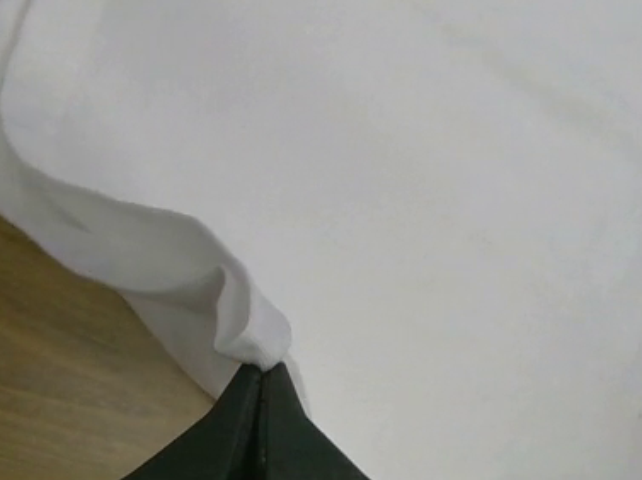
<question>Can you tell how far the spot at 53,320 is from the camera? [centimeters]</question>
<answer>About 21.8 cm.</answer>
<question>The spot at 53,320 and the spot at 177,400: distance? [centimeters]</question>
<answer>About 5.6 cm.</answer>
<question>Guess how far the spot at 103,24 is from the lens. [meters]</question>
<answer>About 0.212 m.</answer>
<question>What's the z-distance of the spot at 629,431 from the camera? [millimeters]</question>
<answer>About 398 mm.</answer>
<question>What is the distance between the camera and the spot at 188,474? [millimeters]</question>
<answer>About 81 mm.</answer>
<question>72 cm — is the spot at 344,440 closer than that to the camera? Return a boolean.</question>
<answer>True</answer>
